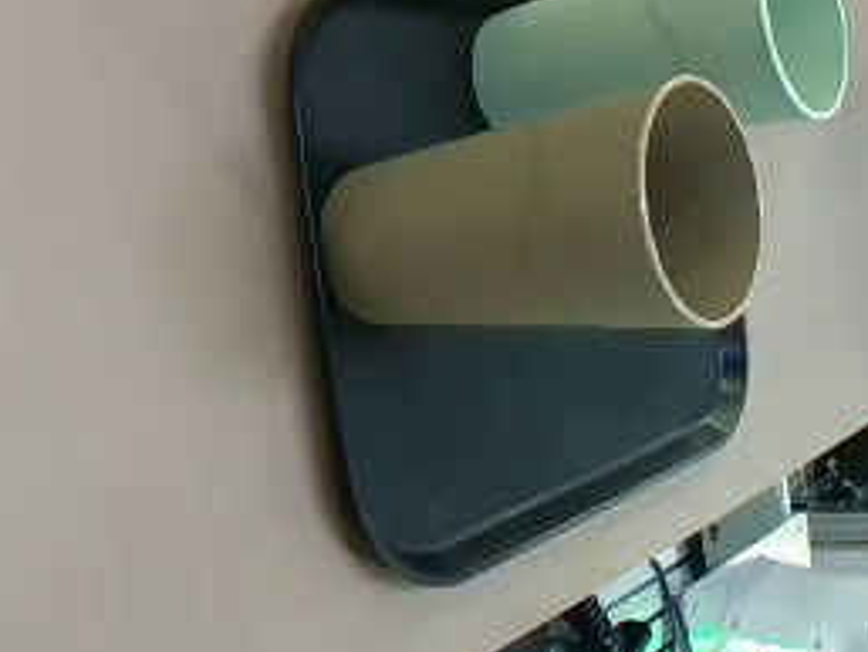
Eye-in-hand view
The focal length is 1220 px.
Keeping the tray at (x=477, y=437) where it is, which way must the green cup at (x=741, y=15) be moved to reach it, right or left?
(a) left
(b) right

(a)

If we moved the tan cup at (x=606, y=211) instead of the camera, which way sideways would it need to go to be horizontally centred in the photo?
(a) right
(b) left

(b)

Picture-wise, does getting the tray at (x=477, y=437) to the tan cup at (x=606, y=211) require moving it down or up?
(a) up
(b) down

(a)

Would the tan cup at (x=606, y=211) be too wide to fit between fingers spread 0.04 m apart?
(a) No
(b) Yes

(b)

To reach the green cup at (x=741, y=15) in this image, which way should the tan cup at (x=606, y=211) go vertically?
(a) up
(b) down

(a)

